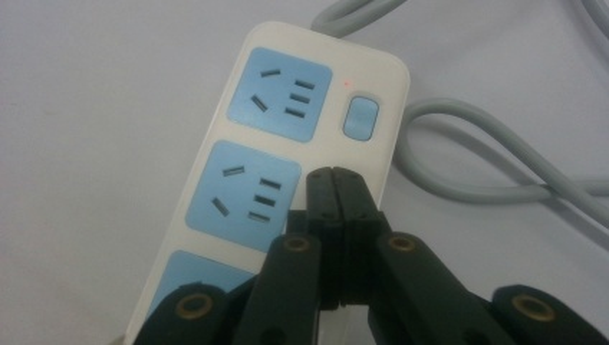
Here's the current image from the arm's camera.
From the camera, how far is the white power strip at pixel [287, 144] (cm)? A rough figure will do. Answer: 12 centimetres
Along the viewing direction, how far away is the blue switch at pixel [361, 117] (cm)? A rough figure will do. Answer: 12 centimetres
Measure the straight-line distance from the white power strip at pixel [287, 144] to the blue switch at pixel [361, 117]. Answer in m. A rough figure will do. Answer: 0.03 metres
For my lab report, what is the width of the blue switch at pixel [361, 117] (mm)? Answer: 12 millimetres
